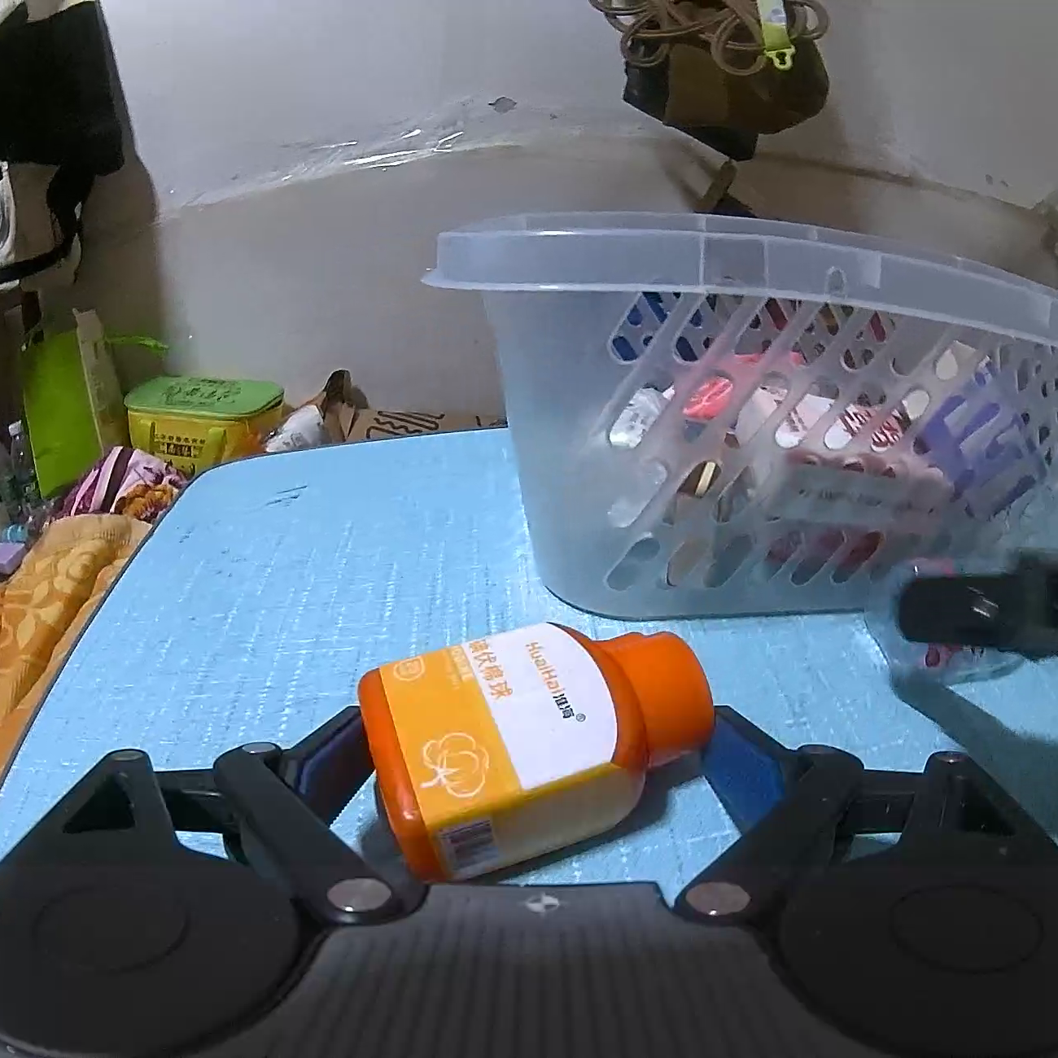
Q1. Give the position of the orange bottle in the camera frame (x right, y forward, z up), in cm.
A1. -0.5, 11.6, -3.4

